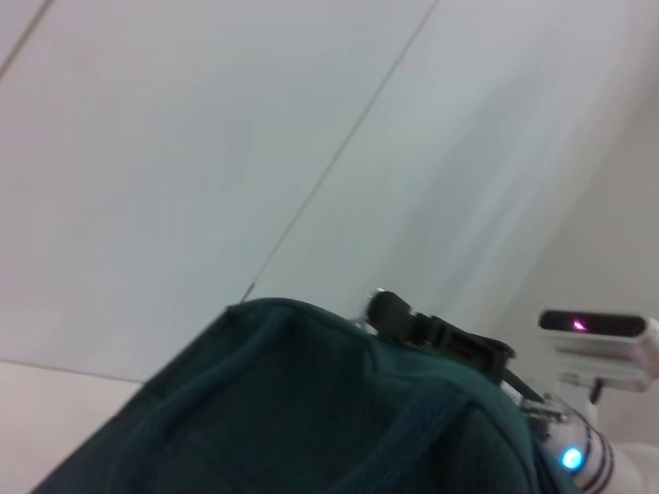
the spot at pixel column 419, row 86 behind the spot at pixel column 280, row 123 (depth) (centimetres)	17
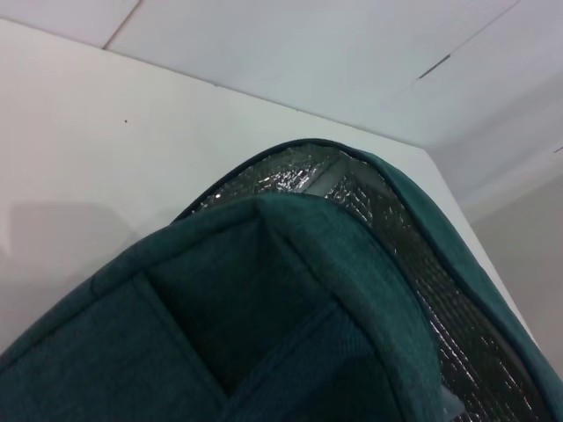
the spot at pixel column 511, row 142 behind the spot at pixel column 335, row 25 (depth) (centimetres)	53
